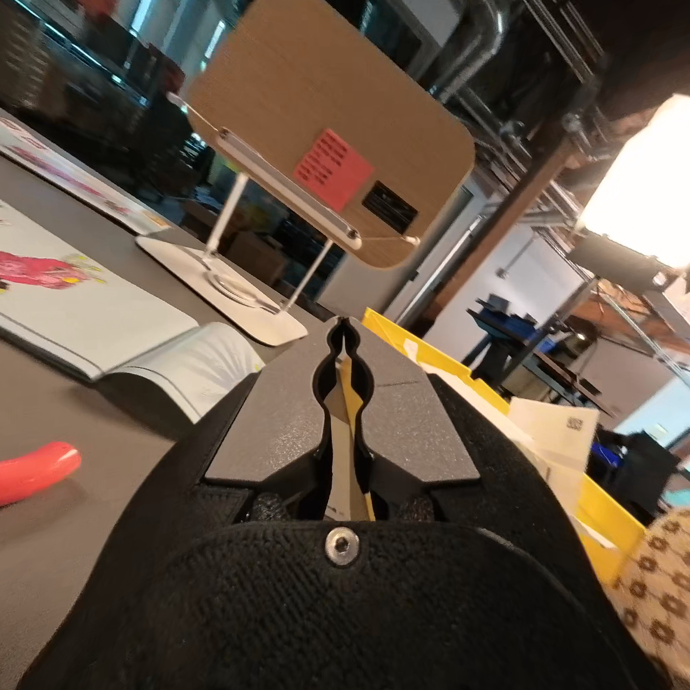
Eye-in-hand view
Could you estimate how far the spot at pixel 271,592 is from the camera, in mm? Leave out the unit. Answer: 45
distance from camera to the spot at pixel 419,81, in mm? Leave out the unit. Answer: 2988
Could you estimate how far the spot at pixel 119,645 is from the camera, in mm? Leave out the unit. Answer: 40
